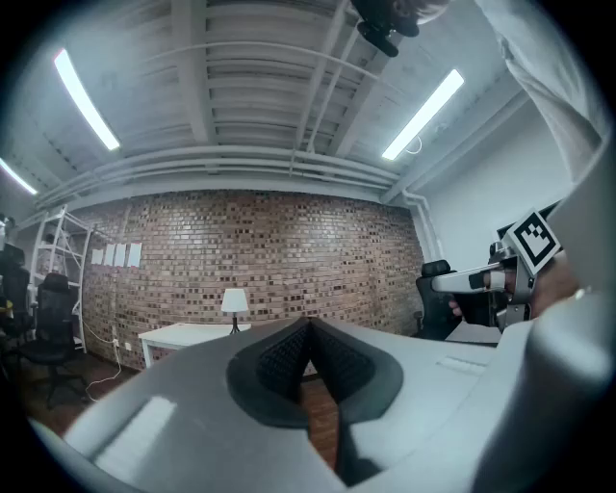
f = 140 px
Which is further off, the spot at pixel (423, 139) or the spot at pixel (335, 326)?
the spot at pixel (423, 139)

Which is further off, the spot at pixel (395, 237) or the spot at pixel (361, 267)?
the spot at pixel (395, 237)

Which is further off, the spot at pixel (239, 324) or the spot at pixel (372, 321)?
the spot at pixel (372, 321)

Can you tell how far the spot at pixel (397, 163) is from the camera? (Unit: cm)
217 cm

